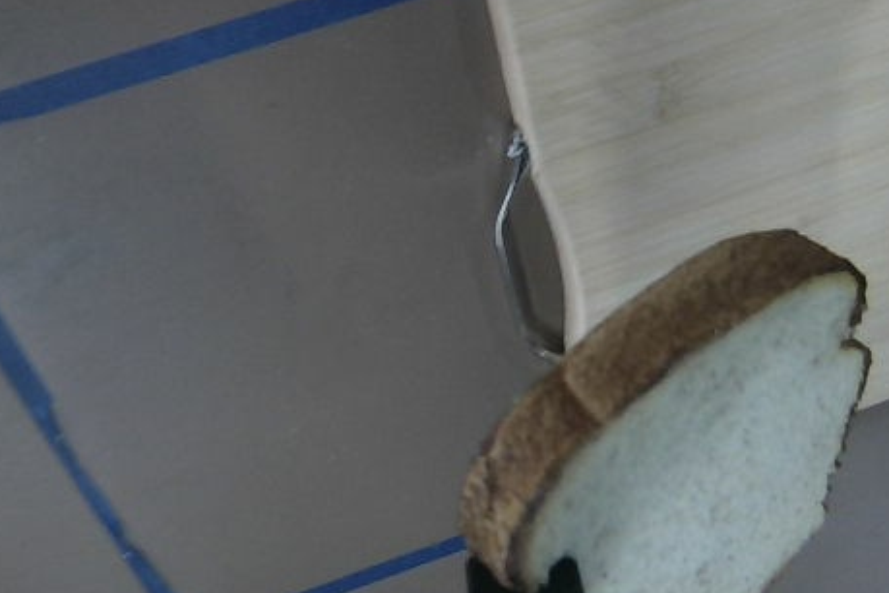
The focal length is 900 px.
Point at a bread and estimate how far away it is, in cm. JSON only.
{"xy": [669, 462], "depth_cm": 15.7}
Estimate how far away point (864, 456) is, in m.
0.454
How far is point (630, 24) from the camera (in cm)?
31.1
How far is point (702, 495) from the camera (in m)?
0.171
